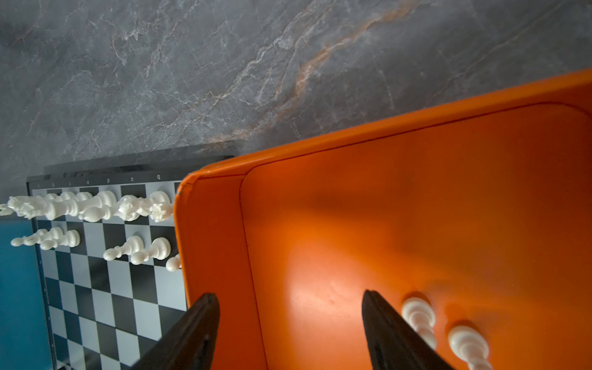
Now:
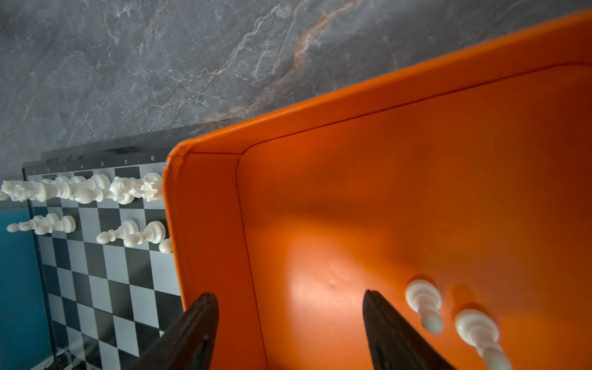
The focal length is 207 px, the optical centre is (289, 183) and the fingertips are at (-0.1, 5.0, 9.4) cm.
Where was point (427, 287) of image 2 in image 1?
[422, 305]
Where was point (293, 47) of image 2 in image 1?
[295, 76]
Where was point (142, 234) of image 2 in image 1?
[148, 251]
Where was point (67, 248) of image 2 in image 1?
[70, 261]
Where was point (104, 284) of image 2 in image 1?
[108, 298]
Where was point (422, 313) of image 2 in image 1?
[417, 330]
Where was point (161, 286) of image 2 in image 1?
[165, 301]
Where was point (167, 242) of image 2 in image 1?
[174, 261]
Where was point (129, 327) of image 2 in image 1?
[131, 341]
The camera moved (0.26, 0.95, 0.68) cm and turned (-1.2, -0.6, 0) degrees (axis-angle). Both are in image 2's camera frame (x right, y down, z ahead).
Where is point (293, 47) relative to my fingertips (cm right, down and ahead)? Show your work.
In image 1: (295, 76)
Lens distortion: small
Corrected for the turn = (295, 76) rotated by (1.2, 0.6, 0) degrees = (297, 70)
Shift in y = 70 - 47 = 23 px
Pixels from centre = 70 - 183 = -113 px
Depth = (focal length · move down - pixels from centre · move ahead) / shift = (207 · 0.95 - (-113) · 0.68) / 23 = (196.65 - (-76.84)) / 23 = 273.49 / 23 = 11.9 cm
Right of the camera ≈ 0.2 cm
Down from the camera ≈ -7.4 cm
From the fingertips = (right, down, depth) - fingertips = (0.2, -7.4, 11.9) - (-0.1, 5.0, 9.4) = (0.3, -12.4, 2.5) cm
If I closed now, would that point be between the fingertips? no
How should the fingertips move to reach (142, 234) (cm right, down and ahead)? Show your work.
In image 1: (148, 251)
Lens distortion: small, but non-square pixels can throw off triangulation
Depth by eye ≈ 14.7 cm
Right of the camera ≈ -10.4 cm
Down from the camera ≈ 3.4 cm
From the fingertips = (right, down, depth) - fingertips = (-10.4, 3.4, 14.7) - (-0.1, 5.0, 9.4) = (-10.3, -1.6, 5.3) cm
If I closed now, would that point be between the fingertips? no
